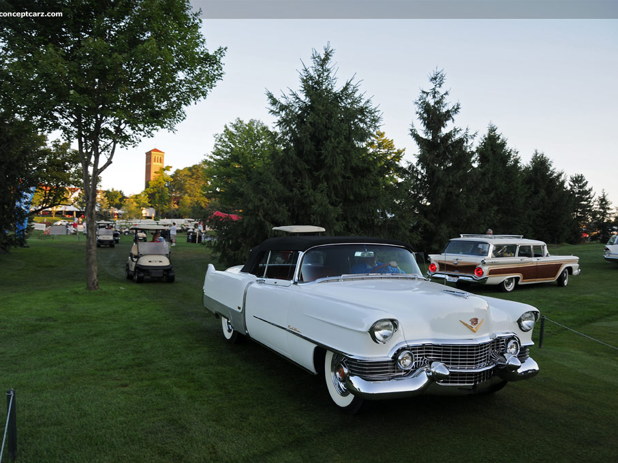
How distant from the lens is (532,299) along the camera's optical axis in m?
12.3

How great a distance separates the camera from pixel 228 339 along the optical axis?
7374 mm

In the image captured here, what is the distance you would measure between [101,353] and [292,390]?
3.24 meters

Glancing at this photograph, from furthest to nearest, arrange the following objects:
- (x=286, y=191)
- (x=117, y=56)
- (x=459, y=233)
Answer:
(x=459, y=233), (x=286, y=191), (x=117, y=56)

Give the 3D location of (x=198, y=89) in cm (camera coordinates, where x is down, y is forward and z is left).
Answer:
(-441, 1382, 342)

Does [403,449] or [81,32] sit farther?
[81,32]

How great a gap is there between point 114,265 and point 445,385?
20736mm

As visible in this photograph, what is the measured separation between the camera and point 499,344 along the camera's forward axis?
446 centimetres

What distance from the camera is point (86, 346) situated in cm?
704

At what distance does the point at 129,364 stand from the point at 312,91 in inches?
580

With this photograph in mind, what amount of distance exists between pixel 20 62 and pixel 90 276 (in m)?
6.00

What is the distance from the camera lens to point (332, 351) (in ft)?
13.7

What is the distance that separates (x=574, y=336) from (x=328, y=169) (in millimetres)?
11468

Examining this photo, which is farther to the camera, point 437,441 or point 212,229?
point 212,229

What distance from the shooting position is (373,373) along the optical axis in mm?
3889

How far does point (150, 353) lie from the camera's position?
6681 millimetres

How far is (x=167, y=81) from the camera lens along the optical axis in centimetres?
1297

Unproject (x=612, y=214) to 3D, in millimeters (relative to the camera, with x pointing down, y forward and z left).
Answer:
(-2918, 72550, -50941)

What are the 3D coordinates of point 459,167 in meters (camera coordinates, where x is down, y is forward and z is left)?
(-4.01, 27.53, -9.49)

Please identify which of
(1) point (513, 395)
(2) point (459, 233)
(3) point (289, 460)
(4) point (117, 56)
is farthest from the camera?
(2) point (459, 233)

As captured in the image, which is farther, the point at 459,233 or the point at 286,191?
the point at 459,233

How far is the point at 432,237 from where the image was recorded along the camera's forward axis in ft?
88.0

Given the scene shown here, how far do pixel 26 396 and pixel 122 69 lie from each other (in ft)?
32.2
